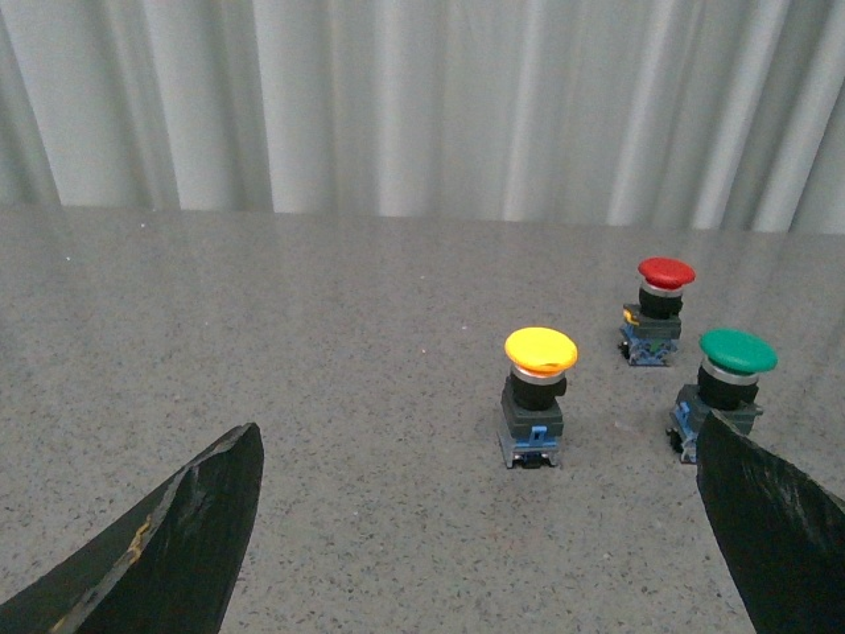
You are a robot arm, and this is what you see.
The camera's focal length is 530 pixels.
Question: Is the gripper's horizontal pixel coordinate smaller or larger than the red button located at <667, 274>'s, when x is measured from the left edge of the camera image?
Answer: Smaller

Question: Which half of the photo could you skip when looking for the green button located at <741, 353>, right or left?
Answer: Left

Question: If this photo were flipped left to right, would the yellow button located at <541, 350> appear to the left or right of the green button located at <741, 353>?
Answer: Right

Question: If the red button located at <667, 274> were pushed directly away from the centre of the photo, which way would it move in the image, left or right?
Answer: Right

